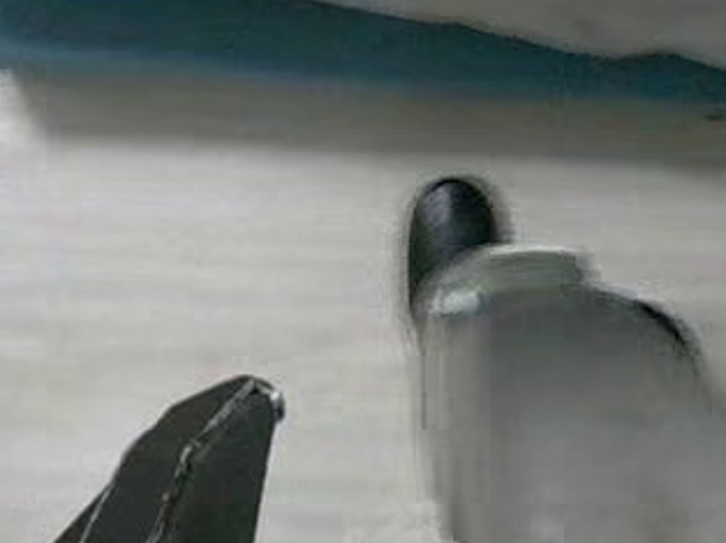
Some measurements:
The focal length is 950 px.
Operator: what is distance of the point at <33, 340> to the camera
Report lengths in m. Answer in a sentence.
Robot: The distance between the lens and the point at <33, 340> is 0.664 m.
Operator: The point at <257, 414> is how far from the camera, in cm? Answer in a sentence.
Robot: The depth of the point at <257, 414> is 10.4 cm.
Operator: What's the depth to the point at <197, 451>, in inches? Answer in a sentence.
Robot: The range from the camera to the point at <197, 451> is 3.5 in.
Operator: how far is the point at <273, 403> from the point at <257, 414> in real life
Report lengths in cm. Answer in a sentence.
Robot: As the crow flies, the point at <257, 414> to the point at <273, 403> is 0.6 cm.
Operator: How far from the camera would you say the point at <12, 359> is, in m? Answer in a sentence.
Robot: Measured from the camera, the point at <12, 359> is 0.666 m away.
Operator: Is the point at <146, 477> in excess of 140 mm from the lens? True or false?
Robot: False
